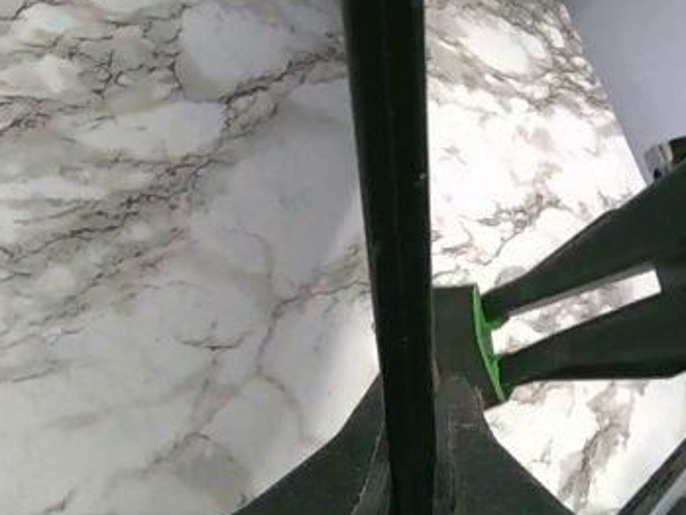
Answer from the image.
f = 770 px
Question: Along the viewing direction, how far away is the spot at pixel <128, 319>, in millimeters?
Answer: Approx. 320 millimeters.

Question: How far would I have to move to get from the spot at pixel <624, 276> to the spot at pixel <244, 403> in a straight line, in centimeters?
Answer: Approx. 18.8 centimeters.

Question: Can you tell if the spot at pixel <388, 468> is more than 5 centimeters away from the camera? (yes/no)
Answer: Yes.

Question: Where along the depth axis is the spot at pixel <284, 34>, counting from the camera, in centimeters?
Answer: Approx. 43.6 centimeters.

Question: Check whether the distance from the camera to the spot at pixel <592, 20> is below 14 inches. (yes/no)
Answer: No.

